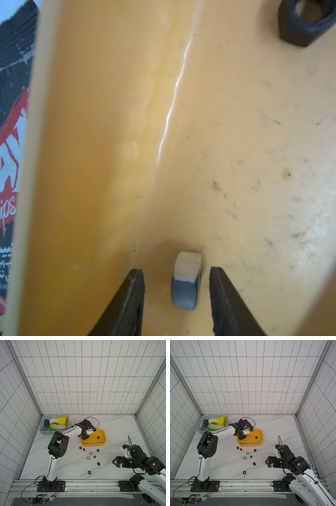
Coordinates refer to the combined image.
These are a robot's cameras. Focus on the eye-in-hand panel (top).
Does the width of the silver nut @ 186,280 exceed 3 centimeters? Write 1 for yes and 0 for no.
0
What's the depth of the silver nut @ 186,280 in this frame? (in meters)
0.09 meters
